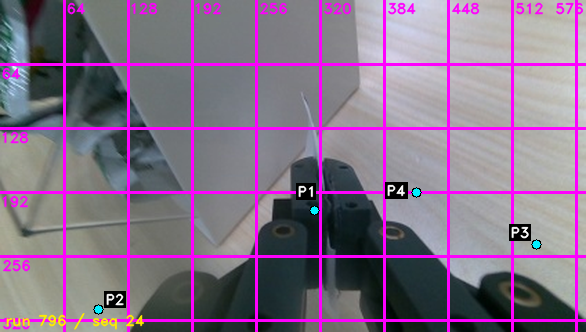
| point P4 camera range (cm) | 14.4 |
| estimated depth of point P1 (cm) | 7.9 |
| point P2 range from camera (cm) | 15.4 |
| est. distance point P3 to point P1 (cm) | 10.5 |
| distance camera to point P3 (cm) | 12.2 |
